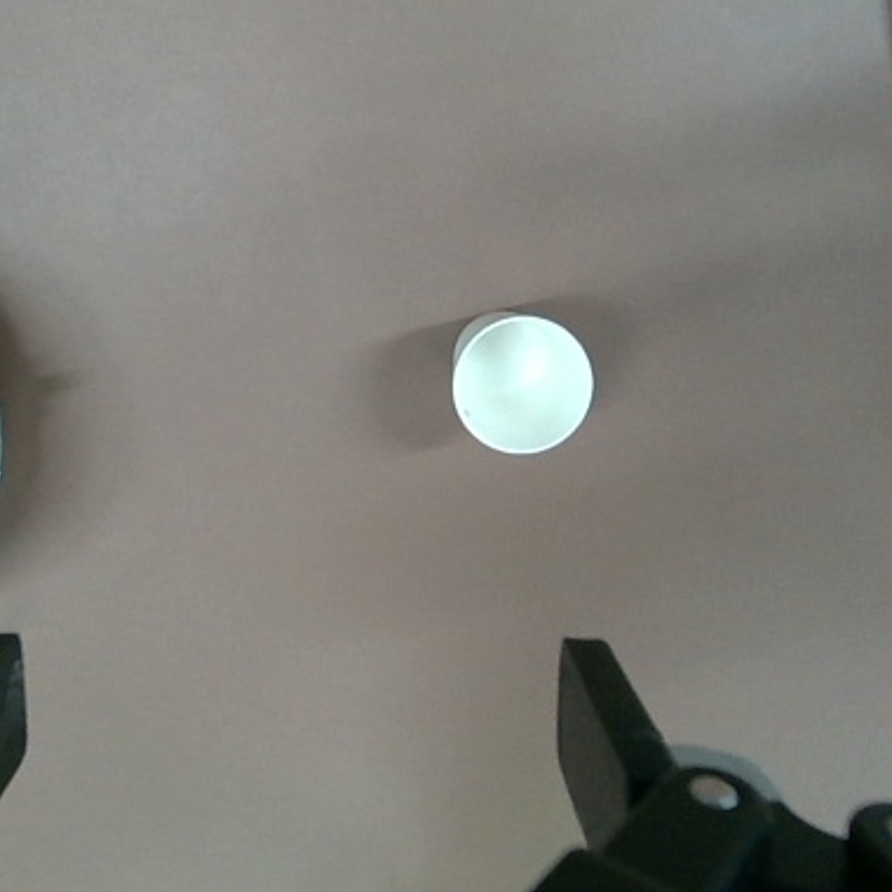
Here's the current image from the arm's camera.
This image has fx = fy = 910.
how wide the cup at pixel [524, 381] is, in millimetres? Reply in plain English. The breadth of the cup at pixel [524, 381] is about 76 mm.
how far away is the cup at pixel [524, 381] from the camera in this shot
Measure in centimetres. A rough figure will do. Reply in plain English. The cup at pixel [524, 381] sits 51 cm from the camera.
